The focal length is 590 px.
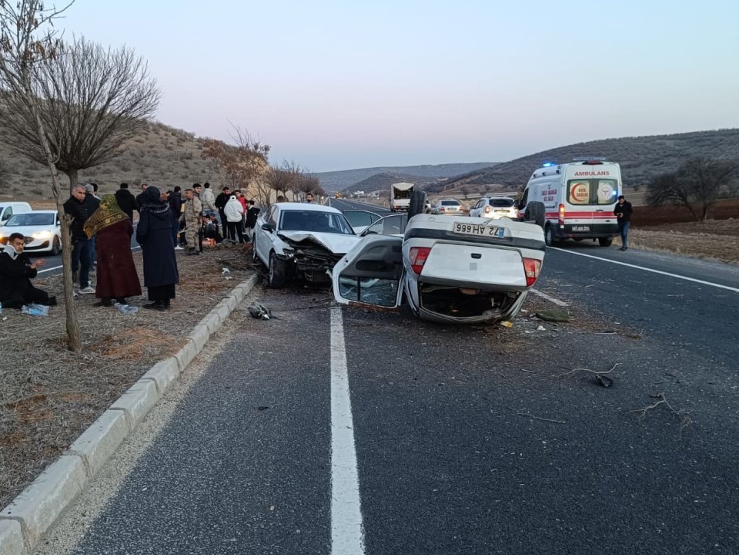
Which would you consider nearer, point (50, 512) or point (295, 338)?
point (50, 512)

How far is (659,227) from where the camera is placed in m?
36.8

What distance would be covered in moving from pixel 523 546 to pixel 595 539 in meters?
0.39

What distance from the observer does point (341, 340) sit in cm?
707

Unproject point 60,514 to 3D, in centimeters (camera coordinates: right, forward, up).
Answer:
(-168, 310, -129)

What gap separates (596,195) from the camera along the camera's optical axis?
1911 centimetres

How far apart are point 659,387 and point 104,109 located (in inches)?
912

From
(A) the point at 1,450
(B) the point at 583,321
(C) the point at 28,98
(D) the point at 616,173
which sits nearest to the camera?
(A) the point at 1,450

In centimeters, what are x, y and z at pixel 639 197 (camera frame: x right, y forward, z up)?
(2462, 5560, 729)

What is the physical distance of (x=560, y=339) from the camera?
713cm

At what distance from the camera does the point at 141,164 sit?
59.7 meters

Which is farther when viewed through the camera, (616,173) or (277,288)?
(616,173)

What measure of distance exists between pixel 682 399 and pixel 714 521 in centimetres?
207

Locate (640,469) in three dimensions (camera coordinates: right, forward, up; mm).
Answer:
(1688, 3801, -1198)

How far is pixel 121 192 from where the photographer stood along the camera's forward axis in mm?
7947

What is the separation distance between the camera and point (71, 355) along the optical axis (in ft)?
18.2

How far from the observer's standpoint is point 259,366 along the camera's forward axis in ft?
19.5

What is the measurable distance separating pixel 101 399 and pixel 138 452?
32.8 inches

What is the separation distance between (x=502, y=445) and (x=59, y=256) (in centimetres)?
1548

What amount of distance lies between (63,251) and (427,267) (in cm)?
384

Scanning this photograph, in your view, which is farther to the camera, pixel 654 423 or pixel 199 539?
pixel 654 423

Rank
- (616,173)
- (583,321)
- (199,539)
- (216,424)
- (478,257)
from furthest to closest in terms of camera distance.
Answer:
(616,173)
(583,321)
(478,257)
(216,424)
(199,539)

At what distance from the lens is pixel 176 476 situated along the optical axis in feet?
11.7
